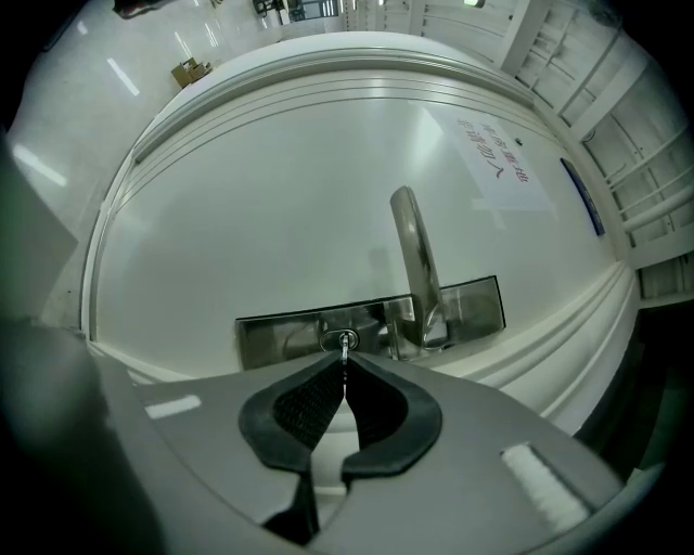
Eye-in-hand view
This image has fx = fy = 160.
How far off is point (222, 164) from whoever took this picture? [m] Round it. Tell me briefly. About 0.24 metres from the camera.
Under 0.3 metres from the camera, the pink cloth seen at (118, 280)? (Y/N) There isn't a pink cloth in this view.
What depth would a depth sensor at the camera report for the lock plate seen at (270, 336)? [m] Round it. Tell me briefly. The camera is 0.17 metres from the lock plate seen at (270, 336).
